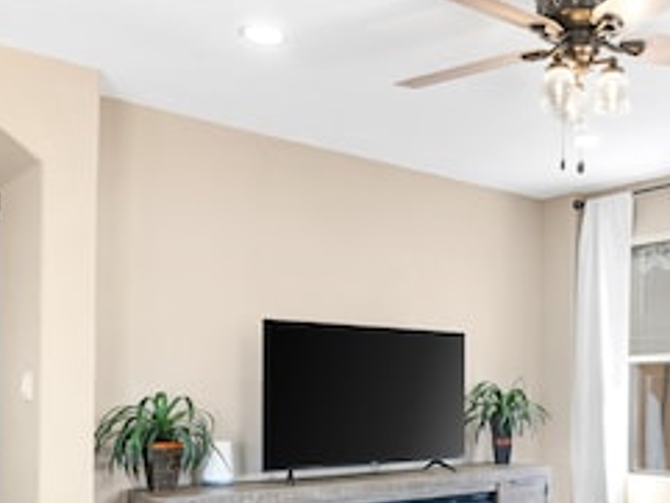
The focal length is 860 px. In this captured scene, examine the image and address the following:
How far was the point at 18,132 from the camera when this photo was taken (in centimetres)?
399

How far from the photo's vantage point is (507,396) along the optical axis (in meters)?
5.61

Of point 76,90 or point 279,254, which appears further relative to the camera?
point 279,254

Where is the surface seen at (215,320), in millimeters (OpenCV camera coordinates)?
(-604, 392, 4831)

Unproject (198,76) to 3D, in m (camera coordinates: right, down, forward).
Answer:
(-0.56, -0.76, 4.23)

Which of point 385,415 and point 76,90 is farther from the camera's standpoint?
point 385,415

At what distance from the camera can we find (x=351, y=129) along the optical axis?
192 inches

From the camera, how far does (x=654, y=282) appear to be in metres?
5.51

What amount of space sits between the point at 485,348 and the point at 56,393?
2894 millimetres

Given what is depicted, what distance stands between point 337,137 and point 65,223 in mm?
1624

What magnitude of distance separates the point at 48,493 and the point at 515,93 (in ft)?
8.93

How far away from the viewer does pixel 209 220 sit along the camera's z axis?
489cm

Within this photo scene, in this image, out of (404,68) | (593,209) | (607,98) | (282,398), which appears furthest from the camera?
(593,209)

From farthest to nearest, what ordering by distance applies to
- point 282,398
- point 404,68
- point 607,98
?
point 282,398
point 404,68
point 607,98

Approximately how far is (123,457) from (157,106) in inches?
69.3

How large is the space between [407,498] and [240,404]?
1049 millimetres

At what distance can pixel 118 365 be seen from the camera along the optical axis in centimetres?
454

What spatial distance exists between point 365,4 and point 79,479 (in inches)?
91.9

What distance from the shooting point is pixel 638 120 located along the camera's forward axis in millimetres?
4359

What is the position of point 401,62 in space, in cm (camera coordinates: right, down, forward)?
(31, -79, 384)

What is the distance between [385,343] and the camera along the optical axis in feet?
16.4

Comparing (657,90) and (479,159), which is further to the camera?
(479,159)

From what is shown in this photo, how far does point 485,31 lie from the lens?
342cm
